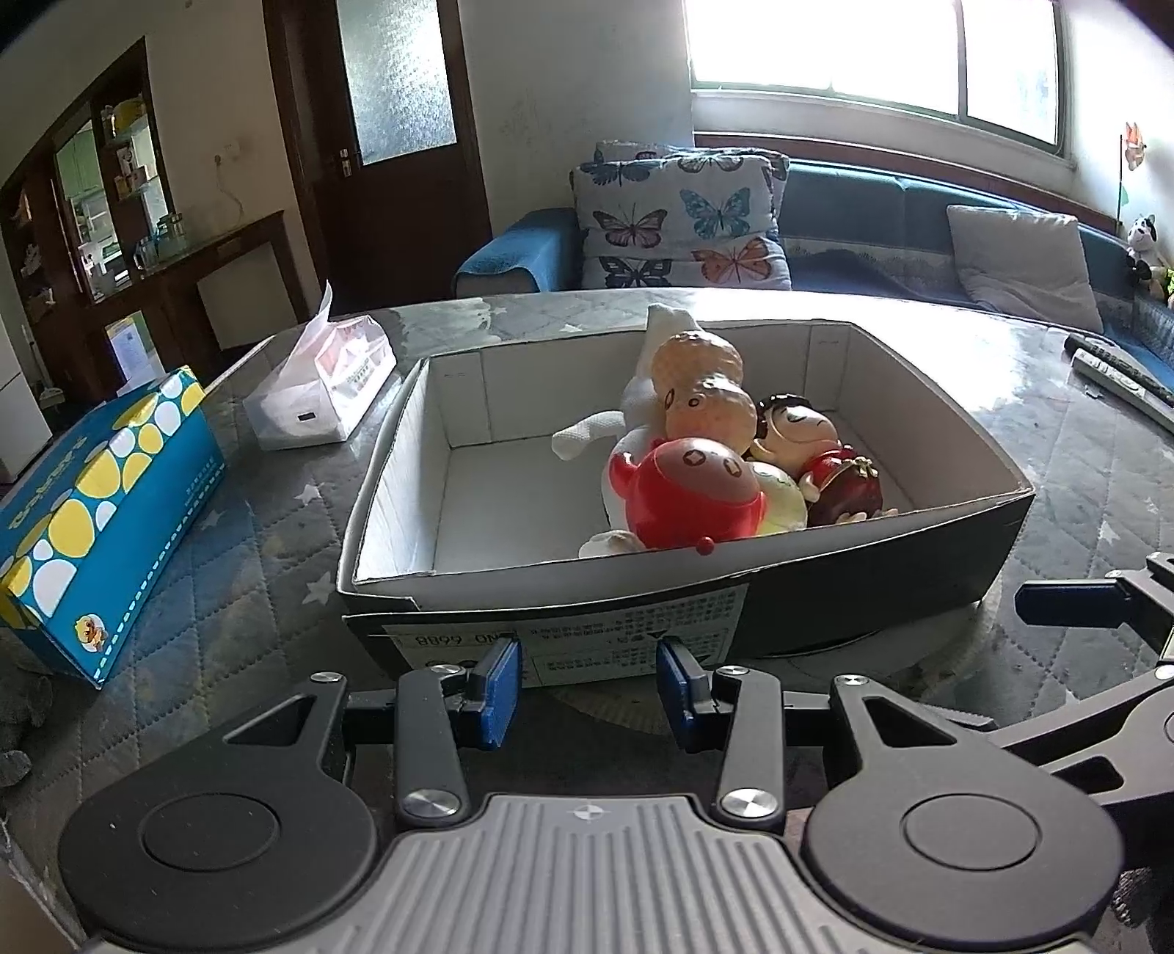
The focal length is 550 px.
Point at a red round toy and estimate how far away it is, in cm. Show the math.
Pixel: (689, 498)
Edges: (624, 511), (756, 478)
Apparent span = sqrt((756 - 624)^2 + (511 - 478)^2) = 136 px
Real span ≈ 4.6 cm
Distance from the camera = focal length * real span / apparent span = 550 * 4.6 / 136 = 18.6 cm
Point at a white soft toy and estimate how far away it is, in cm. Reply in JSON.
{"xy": [631, 417], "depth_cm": 26.3}
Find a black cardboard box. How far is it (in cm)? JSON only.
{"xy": [866, 594], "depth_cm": 18.7}
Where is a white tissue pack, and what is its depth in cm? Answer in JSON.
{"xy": [322, 381], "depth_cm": 34.6}
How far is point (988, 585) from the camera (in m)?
0.210
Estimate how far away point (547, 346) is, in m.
0.308
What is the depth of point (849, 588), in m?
0.182
